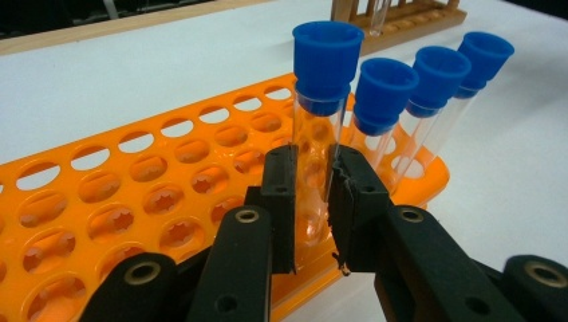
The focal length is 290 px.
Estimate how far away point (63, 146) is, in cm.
14.8
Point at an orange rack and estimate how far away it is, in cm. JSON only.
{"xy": [129, 192], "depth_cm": 13.1}
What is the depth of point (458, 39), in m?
0.372
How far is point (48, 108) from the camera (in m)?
0.247
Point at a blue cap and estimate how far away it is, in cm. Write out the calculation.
Location: (387, 83)
Opposite edges: (376, 135), (392, 60)
Size in pixels = √((392 − 376)² + (135 − 60)²) = 77 px
Real size ≈ 2.3 cm
Distance = focal length × real size / size in pixels = 290 × 2.3 / 77 = 8.7 cm
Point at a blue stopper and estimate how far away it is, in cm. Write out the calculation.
Location: (488, 50)
Opposite edges: (461, 44), (496, 73)
Size in pixels = √((496 − 461)² + (73 − 44)²) = 45 px
Real size ≈ 1.5 cm
Distance = focal length × real size / size in pixels = 290 × 1.5 / 45 = 9.7 cm
